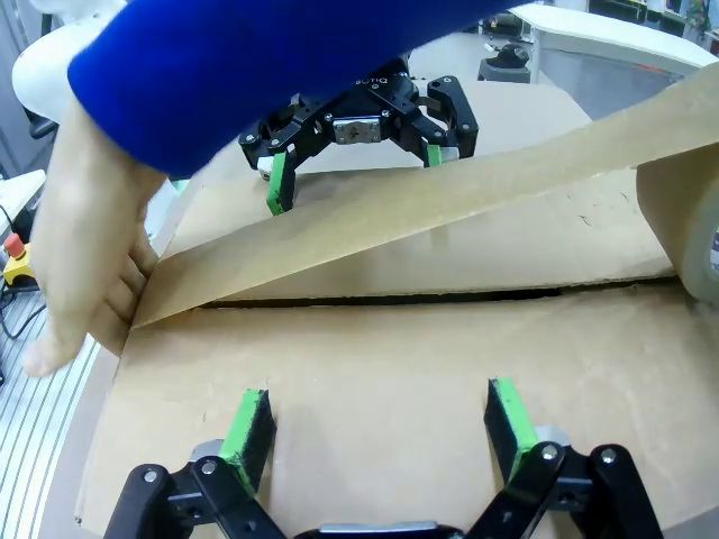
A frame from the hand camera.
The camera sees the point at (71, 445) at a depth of 25.5 cm.
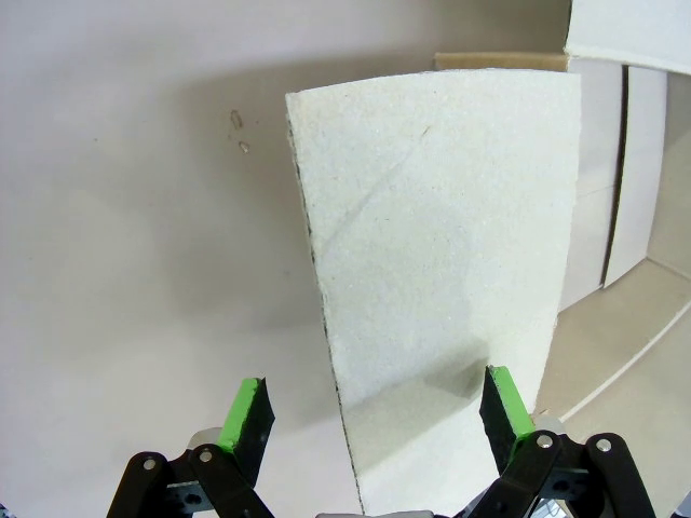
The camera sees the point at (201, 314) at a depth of 21.6 cm.
